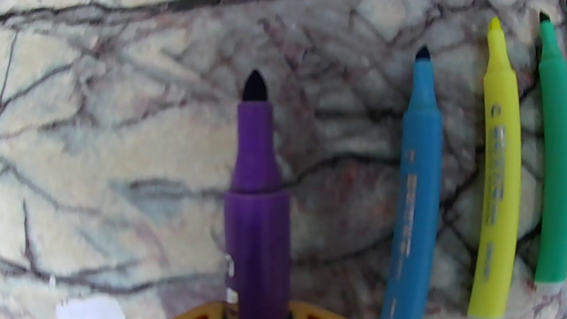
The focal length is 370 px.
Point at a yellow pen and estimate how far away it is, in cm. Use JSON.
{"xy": [493, 268], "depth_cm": 9.8}
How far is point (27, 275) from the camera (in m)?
0.129
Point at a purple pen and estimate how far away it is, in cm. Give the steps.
Position in the image: (256, 204)
Endpoints: (225, 227), (289, 227)
Apparent size = 289 - 225 = 64 px
Physical size: about 1.3 cm
Depth = focal length * physical size / apparent size = 370 * 1.3 / 64 = 7.5 cm
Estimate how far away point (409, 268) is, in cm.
10.4
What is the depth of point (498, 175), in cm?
10.8
